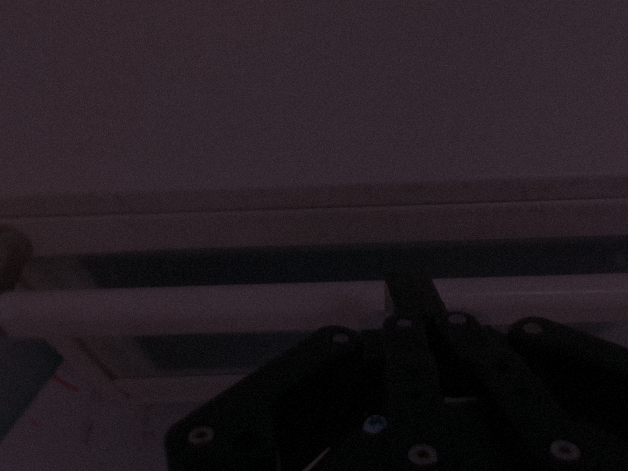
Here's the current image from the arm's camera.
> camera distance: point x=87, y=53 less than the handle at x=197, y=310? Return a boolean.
false
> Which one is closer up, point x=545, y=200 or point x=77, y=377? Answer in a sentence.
Point x=545, y=200 sits closer.
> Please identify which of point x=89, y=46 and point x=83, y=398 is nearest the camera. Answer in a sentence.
Point x=89, y=46 is closer.
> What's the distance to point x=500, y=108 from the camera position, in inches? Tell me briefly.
11.3 in from the camera.
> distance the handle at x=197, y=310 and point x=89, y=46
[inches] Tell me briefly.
Just about 7.1 in.
